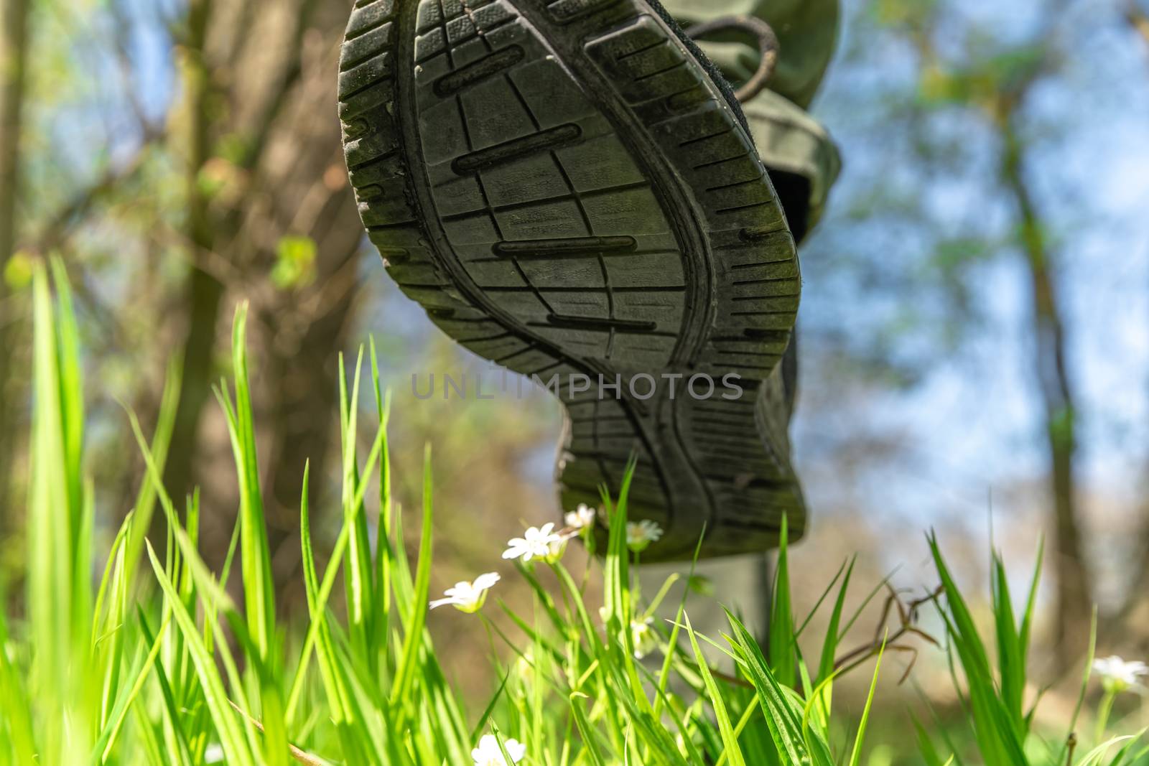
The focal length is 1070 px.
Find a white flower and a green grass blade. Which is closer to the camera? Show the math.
White flower: pixel (468, 594), depth ≈ 32.7 cm
Green grass blade: pixel (419, 594), depth ≈ 25.6 cm
Depths: 25.6 < 32.7
Answer: green grass blade
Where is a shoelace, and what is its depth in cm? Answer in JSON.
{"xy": [763, 46], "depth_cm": 42.6}
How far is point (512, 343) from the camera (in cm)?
38.8
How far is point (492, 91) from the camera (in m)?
0.315
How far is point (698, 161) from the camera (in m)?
0.314
